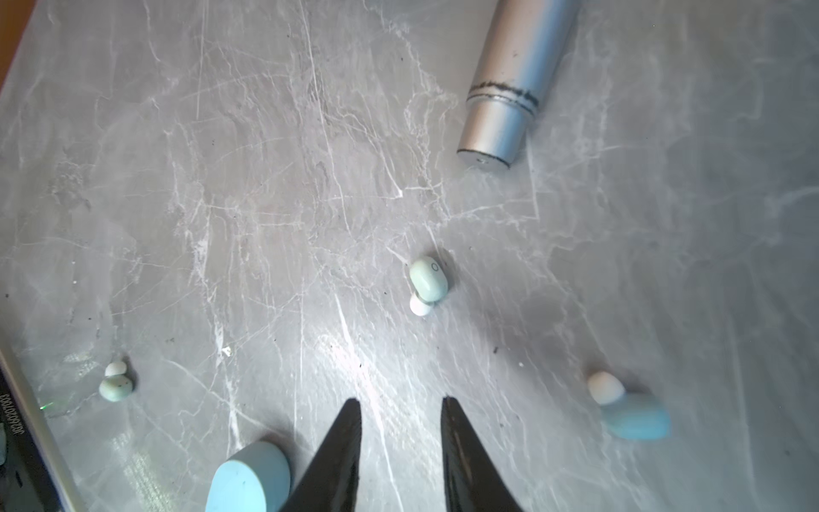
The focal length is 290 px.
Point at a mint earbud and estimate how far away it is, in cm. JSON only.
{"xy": [428, 282], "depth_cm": 13.9}
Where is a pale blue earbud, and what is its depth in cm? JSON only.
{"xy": [634, 414], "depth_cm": 11.1}
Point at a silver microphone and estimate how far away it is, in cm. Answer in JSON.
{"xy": [510, 88], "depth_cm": 11.4}
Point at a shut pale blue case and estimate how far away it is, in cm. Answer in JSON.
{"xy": [248, 479], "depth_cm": 15.3}
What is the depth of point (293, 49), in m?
0.185
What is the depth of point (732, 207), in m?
0.114
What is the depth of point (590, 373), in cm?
12.7
